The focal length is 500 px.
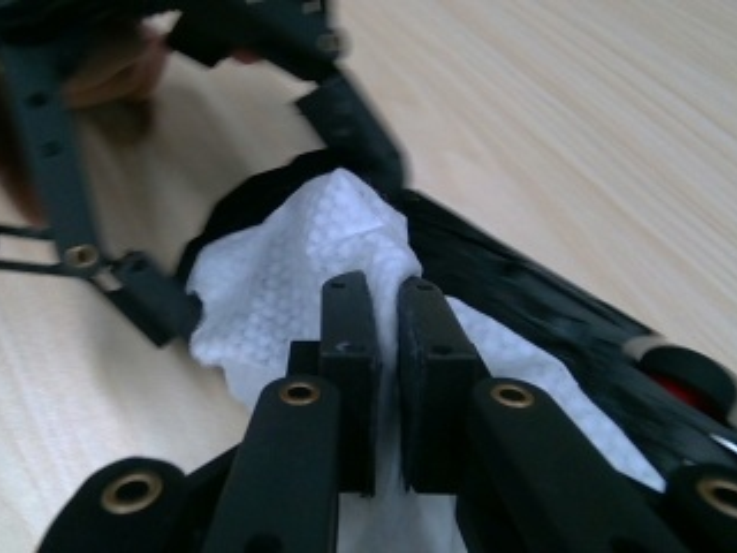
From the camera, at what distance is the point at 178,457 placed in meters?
0.128

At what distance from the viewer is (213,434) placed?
0.132 meters

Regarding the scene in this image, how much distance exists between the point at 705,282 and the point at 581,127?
0.079m

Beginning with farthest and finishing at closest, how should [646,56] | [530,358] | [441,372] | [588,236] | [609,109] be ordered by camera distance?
[646,56], [609,109], [588,236], [530,358], [441,372]

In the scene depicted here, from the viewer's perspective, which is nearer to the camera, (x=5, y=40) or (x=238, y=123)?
(x=5, y=40)

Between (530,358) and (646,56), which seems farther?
(646,56)

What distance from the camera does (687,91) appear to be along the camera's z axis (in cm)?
24.0

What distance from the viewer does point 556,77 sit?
23.6cm

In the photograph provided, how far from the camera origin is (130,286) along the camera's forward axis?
0.360 feet

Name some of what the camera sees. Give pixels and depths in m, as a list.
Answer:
- crumpled white wipe (300, 277): 0.106 m

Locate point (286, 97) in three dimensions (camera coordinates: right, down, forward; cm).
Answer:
(-3.5, -7.5, 20.9)

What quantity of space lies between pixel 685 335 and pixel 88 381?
0.183 metres

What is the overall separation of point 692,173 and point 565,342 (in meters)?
0.147

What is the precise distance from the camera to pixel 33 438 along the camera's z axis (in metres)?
0.125

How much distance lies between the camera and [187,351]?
14.4 centimetres

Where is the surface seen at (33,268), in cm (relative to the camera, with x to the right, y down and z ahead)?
(-7.3, -0.2, 10.2)

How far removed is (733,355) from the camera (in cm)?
16.6

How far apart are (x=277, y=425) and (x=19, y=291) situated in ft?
0.426
